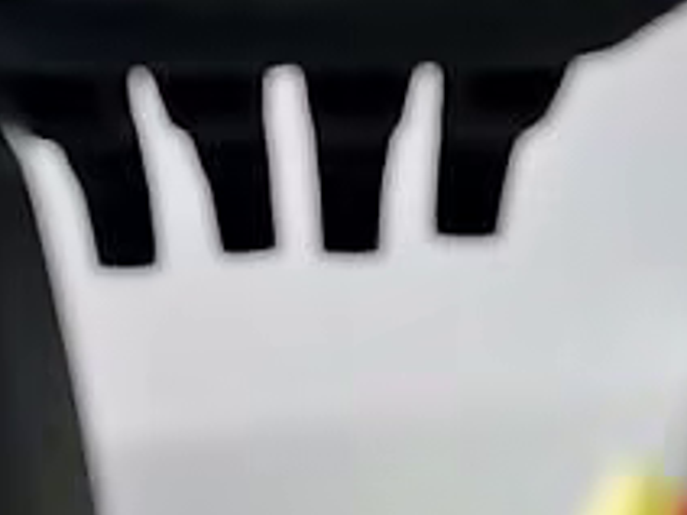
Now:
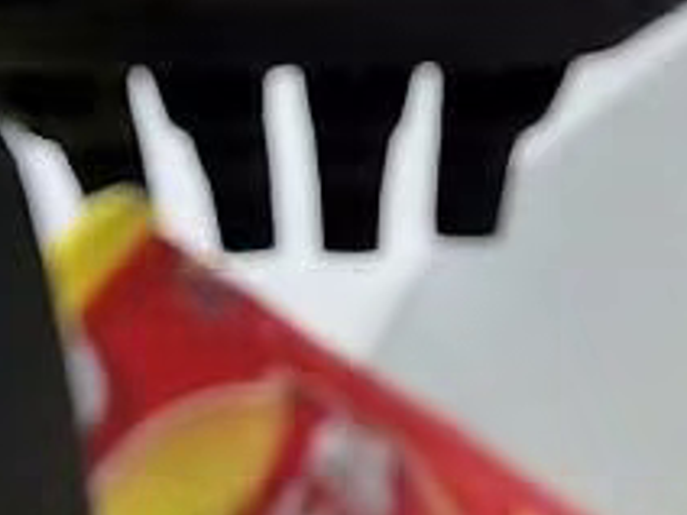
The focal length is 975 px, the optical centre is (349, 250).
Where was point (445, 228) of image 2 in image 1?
on the gripper
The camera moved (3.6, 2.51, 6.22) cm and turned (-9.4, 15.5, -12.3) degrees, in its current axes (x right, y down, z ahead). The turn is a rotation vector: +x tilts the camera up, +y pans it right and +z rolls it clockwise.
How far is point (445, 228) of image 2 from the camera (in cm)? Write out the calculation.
In image 1: it moves with the camera, so can't triangulate
Depth by eye: about 13.8 cm
